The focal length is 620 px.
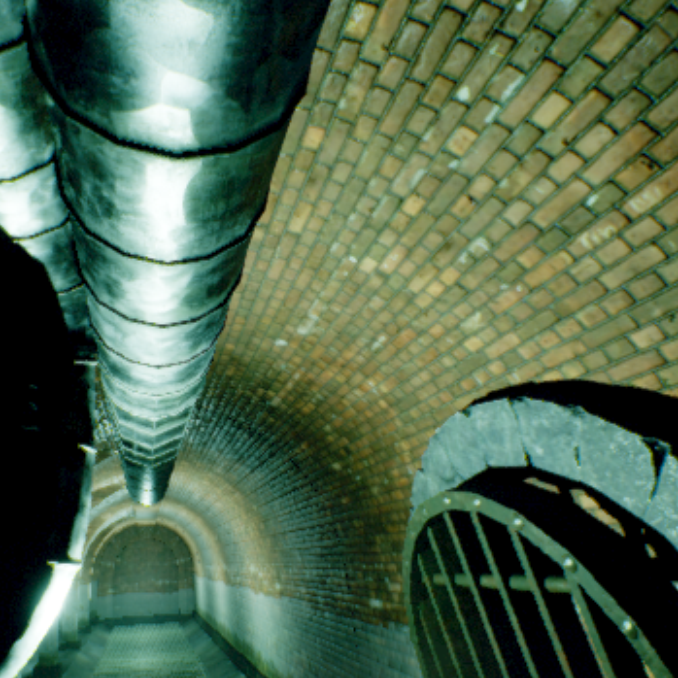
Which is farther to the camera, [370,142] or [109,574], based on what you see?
[109,574]

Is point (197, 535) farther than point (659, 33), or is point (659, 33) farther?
point (197, 535)

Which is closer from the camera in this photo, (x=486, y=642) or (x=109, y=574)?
(x=486, y=642)

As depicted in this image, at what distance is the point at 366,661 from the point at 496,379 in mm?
4560

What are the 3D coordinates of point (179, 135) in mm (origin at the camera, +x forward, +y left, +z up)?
(1260, 330, 409)

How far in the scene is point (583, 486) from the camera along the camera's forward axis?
3059mm

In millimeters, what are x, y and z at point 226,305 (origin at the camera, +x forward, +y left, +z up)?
(2492, 469, 127)

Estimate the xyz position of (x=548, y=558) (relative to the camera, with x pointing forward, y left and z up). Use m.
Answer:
(3.12, -0.99, -1.08)

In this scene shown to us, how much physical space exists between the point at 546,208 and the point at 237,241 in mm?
1444

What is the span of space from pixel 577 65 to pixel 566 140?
291 millimetres

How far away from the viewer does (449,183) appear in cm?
287

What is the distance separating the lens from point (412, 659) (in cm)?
562

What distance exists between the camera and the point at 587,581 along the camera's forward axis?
8.66ft

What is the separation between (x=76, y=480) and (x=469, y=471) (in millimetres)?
2407

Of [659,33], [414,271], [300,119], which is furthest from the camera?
[414,271]

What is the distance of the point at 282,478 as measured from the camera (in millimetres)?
8384

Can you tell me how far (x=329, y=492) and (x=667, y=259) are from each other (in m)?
5.21

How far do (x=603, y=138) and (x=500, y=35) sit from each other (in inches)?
20.2

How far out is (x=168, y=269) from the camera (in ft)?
5.90

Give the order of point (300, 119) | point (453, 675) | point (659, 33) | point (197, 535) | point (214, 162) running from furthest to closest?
point (197, 535)
point (453, 675)
point (300, 119)
point (659, 33)
point (214, 162)

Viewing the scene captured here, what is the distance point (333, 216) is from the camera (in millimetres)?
3340

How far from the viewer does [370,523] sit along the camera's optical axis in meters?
6.35

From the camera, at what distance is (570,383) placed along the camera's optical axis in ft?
10.7
